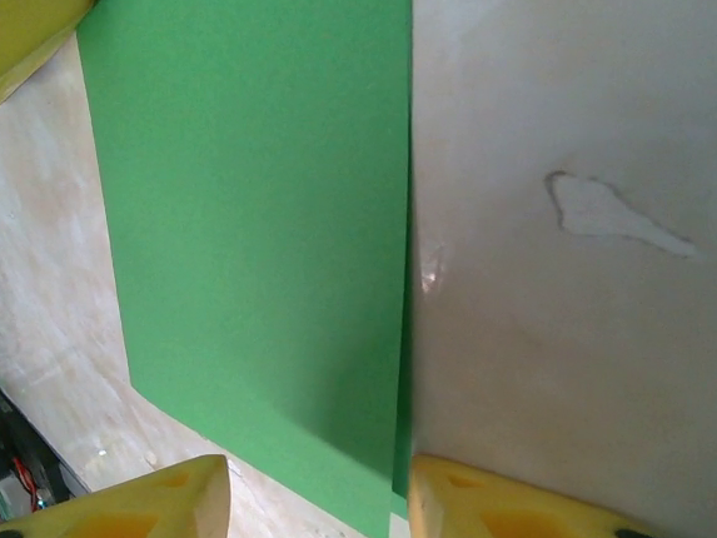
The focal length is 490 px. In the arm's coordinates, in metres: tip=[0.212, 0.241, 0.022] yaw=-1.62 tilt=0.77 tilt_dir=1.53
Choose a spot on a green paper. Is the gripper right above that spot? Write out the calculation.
Green paper: pixel (250, 108)
Going straight down, the gripper lands at: (359, 448)
Error right in the picture ≈ -0.028 m
Error up in the picture ≈ 0.064 m
Picture right, in the arm's axes = (cos(yaw), sin(yaw)) = (cos(-1.62), sin(-1.62)) = (-0.049, -0.999)
Picture up, in the arm's axes = (-sin(yaw), cos(yaw)) = (0.999, -0.049)
Move = error right × picture right + error up × picture up = -0.028 × (-0.049, -0.999) + 0.064 × (0.999, -0.049) = (0.065, 0.025) m
New position = tip + move = (0.212, 0.241) + (0.065, 0.025) = (0.277, 0.266) m
Length of the move = √(0.065² + 0.025²) = 0.070 m
Lined up (within 0.02 m)? 0.070 ≥ 0.02, so no
